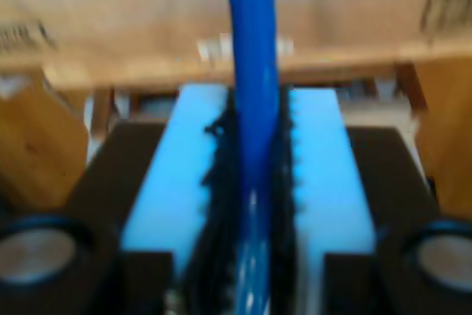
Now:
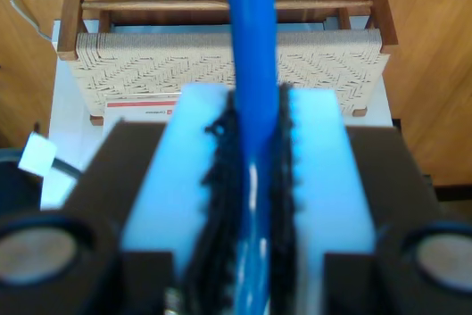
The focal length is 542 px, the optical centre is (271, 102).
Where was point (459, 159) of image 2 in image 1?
out of view
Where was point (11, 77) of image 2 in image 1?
[44, 158]
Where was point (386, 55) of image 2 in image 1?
[417, 120]
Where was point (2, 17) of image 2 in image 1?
[36, 102]
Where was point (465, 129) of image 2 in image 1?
out of view
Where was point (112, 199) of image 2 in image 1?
on the gripper
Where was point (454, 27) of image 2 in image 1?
out of view
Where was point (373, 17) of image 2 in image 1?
[400, 82]
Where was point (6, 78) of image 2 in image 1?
[40, 160]
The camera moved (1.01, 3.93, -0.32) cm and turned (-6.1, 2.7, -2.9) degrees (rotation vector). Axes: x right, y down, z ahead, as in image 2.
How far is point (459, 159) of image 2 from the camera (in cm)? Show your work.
Same point in image 1: out of view, so can't triangulate
Depth ≈ 301.8 cm
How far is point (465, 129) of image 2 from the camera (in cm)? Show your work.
Same point in image 1: out of view, so can't triangulate
Depth ≈ 272.1 cm
